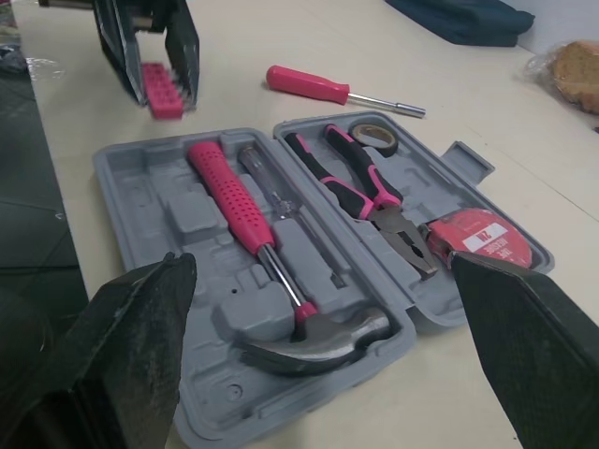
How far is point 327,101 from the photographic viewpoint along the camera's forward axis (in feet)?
1.258

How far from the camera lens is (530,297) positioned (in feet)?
0.219

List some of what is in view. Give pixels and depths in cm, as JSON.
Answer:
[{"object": "pink-handled hammer", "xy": [246, 213], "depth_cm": 22.1}]

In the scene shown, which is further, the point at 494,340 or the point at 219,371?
the point at 219,371

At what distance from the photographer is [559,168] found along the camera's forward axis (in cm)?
37.5

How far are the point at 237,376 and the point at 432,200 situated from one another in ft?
0.622

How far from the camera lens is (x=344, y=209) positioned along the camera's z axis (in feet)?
0.826

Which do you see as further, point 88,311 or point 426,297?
point 426,297

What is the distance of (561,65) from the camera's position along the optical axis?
0.514 meters

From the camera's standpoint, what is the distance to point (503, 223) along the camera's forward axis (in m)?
0.253

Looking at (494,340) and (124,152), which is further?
(124,152)

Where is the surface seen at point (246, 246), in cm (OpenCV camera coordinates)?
(-3.1, 1.0, 21.4)

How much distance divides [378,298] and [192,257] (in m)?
0.124

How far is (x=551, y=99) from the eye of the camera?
0.518 m

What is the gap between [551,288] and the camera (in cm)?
6.8

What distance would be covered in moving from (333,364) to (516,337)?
0.357 feet

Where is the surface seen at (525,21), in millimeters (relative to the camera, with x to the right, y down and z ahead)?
(395, -364, 635)

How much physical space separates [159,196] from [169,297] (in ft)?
0.549
